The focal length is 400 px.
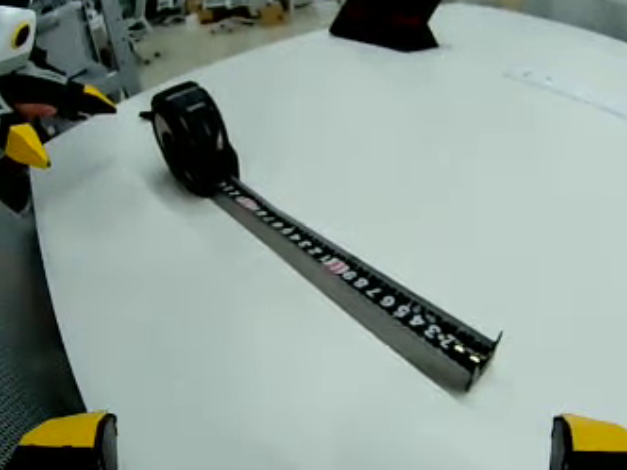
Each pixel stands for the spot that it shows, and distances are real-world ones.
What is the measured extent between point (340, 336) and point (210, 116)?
20.4cm

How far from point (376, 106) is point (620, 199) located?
257 millimetres

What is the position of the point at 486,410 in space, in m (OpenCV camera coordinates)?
(0.079, 0.082, 0.160)

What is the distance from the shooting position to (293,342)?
0.206 meters

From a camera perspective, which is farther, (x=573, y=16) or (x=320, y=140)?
(x=573, y=16)

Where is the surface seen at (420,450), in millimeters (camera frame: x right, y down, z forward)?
(45, 95, 153)

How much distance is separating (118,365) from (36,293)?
0.481 ft

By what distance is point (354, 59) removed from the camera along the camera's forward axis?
540 millimetres

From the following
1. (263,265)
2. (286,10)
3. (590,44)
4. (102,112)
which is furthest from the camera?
(286,10)

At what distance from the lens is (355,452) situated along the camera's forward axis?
15.7cm

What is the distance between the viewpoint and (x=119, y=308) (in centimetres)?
23.6

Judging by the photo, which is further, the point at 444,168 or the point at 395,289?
the point at 444,168

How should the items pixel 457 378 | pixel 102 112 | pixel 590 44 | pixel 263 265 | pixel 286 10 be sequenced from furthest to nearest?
pixel 286 10, pixel 590 44, pixel 102 112, pixel 263 265, pixel 457 378

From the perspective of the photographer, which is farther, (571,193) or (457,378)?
(571,193)

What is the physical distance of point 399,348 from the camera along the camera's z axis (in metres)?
0.194

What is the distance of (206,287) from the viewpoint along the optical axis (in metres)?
0.243

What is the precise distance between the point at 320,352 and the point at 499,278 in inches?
4.42

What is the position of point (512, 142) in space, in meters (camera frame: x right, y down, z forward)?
(0.179, -0.083, 0.322)

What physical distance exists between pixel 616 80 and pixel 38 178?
0.812 metres

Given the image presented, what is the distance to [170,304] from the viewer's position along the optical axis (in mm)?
235

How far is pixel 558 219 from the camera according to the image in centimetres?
24.4

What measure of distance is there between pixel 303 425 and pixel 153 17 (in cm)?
601.2

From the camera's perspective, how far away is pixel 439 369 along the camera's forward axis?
181mm
